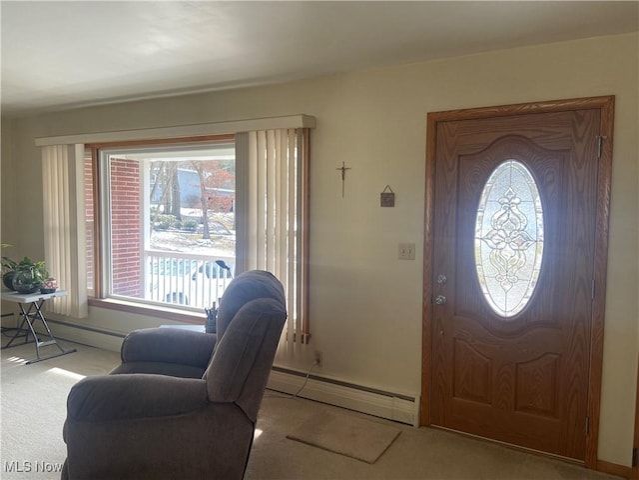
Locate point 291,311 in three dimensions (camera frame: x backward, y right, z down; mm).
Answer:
(-3529, -209, 525)

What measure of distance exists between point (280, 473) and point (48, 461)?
127 centimetres

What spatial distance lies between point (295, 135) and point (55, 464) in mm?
2472

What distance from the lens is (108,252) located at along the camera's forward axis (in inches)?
194

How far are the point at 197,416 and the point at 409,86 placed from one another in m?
2.31

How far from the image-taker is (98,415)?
1.97 meters

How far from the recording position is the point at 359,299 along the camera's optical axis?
132 inches

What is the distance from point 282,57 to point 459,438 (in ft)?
8.53

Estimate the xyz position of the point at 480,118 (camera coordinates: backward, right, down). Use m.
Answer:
(-2.87, 0.96, -0.72)

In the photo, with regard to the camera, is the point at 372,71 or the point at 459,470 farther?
the point at 372,71

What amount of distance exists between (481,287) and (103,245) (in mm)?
3764

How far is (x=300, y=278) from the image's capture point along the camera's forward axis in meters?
3.47

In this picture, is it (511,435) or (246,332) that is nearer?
(246,332)

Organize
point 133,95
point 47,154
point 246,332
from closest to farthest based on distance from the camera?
point 246,332, point 133,95, point 47,154

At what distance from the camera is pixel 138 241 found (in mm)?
5109

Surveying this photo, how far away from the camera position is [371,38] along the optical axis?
2617 mm

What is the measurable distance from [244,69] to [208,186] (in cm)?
156

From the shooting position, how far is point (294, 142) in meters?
3.44

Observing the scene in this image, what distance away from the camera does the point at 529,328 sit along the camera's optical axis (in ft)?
9.12

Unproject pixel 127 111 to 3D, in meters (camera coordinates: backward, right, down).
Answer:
(-4.41, -1.77, -1.18)

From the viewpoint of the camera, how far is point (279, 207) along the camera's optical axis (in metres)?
3.54

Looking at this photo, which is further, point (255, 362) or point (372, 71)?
point (372, 71)

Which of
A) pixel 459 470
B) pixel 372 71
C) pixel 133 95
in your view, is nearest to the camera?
pixel 459 470
